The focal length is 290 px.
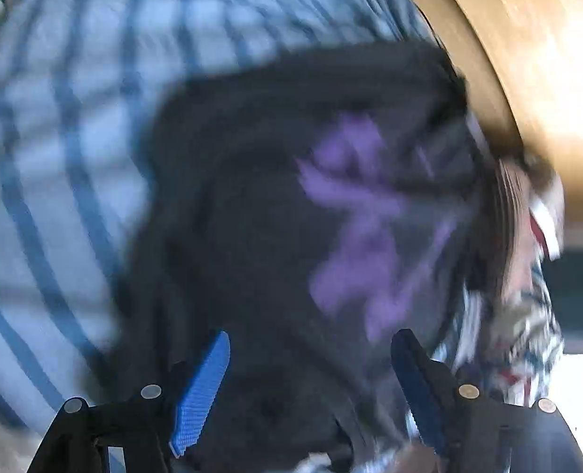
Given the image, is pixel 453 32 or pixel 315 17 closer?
pixel 315 17

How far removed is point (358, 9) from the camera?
0.877 ft

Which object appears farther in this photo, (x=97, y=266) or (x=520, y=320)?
(x=520, y=320)

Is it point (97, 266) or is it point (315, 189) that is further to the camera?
point (315, 189)

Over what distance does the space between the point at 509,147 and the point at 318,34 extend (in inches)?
27.75

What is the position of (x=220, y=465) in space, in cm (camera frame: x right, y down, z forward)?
(-6.0, 17.8, 17.2)

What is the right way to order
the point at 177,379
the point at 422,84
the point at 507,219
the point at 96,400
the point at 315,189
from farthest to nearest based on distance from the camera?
1. the point at 507,219
2. the point at 422,84
3. the point at 315,189
4. the point at 96,400
5. the point at 177,379

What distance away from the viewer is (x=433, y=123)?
0.333 meters

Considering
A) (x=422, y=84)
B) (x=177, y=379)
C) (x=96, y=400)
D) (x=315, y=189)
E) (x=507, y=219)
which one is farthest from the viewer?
(x=507, y=219)

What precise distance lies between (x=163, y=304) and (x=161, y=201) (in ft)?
0.214

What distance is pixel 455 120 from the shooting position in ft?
1.143

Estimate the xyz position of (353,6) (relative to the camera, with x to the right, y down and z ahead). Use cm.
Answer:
(6.7, -27.8, 26.3)

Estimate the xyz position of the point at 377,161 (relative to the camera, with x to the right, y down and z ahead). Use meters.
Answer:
(0.087, -0.078, 0.282)

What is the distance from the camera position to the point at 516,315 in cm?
54.7

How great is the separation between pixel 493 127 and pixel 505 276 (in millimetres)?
407

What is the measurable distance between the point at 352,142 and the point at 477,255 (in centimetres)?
42.0

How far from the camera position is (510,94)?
0.469 meters

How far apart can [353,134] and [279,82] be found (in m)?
0.087

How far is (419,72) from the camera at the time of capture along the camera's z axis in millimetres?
323

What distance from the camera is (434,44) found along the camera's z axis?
0.340 metres

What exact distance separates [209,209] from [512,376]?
2.540 feet

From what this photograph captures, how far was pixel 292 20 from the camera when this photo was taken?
0.716 ft

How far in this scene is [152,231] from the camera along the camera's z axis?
6.66 inches
